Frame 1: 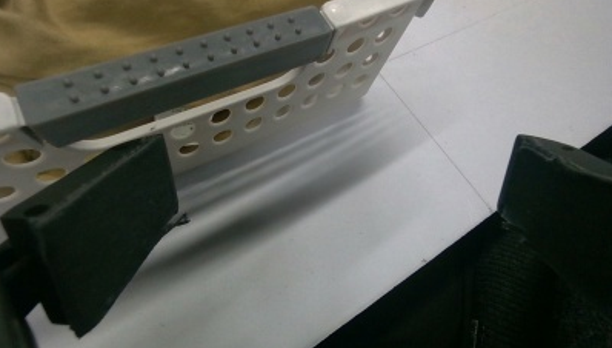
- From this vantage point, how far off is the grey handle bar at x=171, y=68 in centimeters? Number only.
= 8.0
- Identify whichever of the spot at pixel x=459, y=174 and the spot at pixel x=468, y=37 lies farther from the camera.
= spot at pixel x=468, y=37
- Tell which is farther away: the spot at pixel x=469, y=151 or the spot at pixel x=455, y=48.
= spot at pixel x=455, y=48
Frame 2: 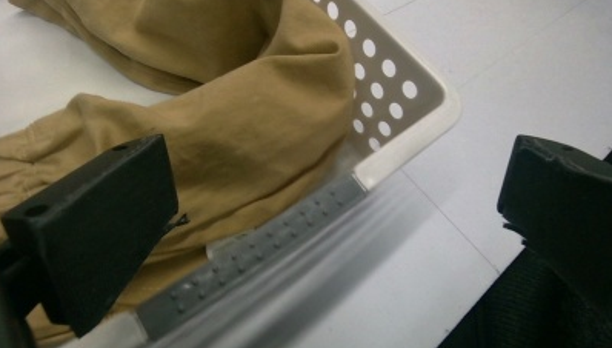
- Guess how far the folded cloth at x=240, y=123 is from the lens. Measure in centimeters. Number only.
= 13.6
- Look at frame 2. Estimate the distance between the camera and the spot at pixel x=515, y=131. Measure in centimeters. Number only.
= 24.6
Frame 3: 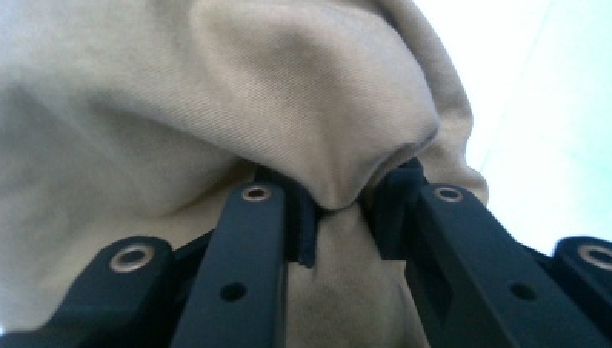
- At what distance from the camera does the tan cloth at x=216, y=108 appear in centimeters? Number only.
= 8.1
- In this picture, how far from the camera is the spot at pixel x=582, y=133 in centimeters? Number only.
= 20.6
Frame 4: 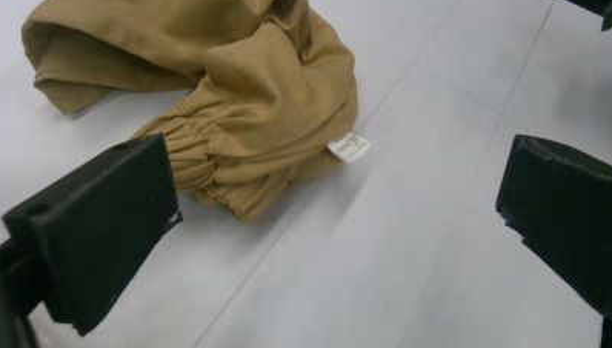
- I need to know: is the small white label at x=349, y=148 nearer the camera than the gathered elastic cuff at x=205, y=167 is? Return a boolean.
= false
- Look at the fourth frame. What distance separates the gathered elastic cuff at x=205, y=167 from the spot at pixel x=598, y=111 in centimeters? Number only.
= 36.9
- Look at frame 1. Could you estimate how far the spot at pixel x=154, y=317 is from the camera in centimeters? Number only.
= 13.1
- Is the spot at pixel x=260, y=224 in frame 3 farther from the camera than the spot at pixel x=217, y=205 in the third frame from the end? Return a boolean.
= false
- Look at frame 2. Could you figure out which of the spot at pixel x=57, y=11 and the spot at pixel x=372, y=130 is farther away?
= spot at pixel x=57, y=11
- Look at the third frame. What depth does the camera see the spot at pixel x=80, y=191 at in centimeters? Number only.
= 10.3
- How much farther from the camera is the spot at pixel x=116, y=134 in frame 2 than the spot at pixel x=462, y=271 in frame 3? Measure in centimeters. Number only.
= 6.8
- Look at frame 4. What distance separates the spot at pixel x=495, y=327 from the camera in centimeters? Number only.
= 19.8
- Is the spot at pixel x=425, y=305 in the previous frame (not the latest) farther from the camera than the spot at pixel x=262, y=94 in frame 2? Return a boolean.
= false
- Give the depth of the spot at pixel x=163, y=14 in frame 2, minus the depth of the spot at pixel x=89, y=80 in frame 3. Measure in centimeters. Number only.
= 10.0
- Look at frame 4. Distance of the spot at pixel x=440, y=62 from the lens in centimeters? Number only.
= 31.4
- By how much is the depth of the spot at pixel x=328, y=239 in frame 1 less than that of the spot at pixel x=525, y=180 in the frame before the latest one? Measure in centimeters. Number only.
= 3.7
